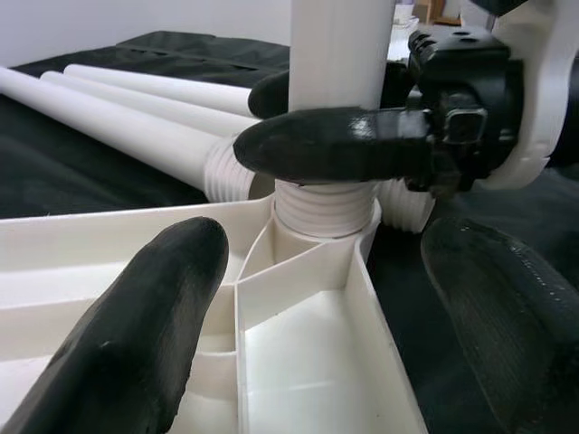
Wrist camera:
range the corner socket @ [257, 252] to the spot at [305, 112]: 7.3 cm.
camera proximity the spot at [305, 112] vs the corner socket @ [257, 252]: The spot at [305, 112].
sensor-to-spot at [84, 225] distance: 18.8 cm.
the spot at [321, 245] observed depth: 16.5 cm.
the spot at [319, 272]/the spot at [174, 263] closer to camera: The spot at [174, 263].
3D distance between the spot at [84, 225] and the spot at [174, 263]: 14.4 cm.
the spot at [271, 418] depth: 13.4 cm.
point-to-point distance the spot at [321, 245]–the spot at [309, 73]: 7.3 cm.
